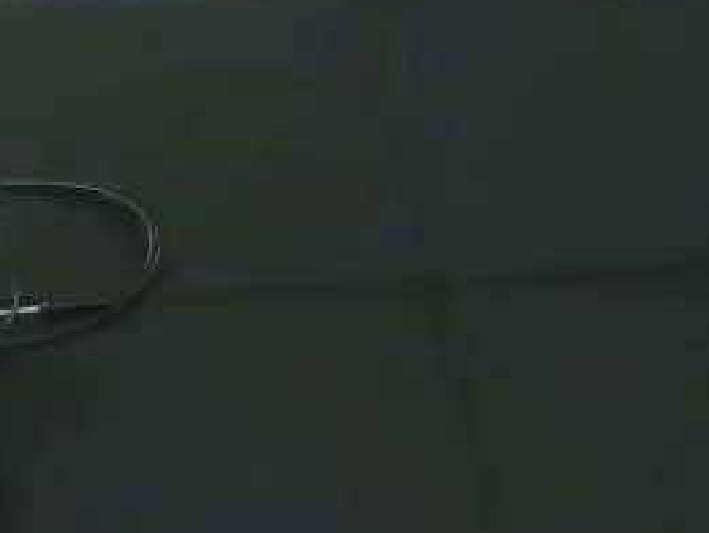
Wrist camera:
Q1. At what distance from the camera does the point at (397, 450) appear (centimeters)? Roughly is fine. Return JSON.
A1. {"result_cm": 72}

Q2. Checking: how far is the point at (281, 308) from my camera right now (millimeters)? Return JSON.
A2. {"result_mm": 794}

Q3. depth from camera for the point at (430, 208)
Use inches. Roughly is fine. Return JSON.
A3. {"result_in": 34}

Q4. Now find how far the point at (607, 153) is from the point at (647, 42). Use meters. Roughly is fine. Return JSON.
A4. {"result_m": 0.12}

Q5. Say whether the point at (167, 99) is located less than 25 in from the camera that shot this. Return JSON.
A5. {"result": false}

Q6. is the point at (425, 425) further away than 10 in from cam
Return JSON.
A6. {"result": true}

